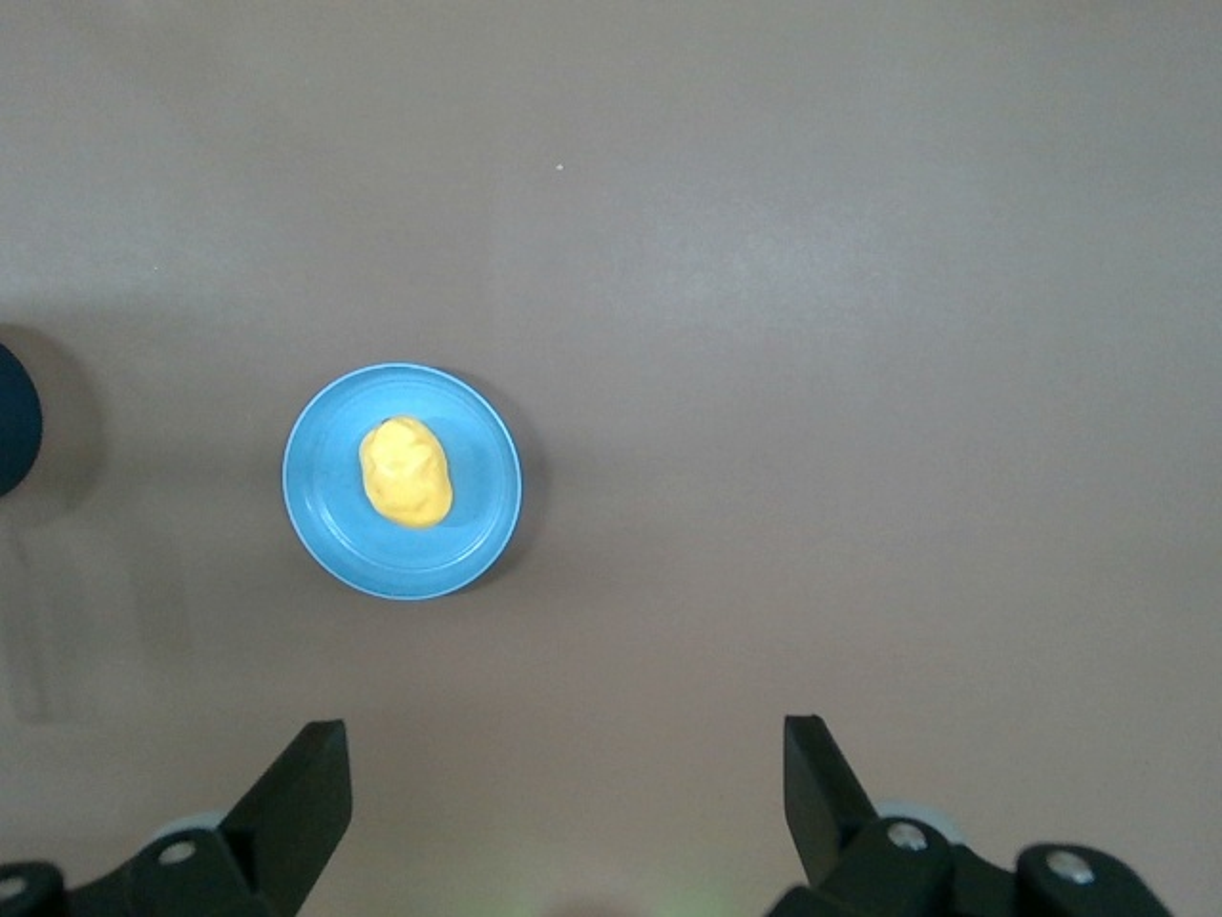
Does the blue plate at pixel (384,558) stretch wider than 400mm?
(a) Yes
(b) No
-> (b) No
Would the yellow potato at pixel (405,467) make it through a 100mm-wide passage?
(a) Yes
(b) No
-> (a) Yes
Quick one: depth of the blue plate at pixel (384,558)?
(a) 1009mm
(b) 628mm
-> (b) 628mm
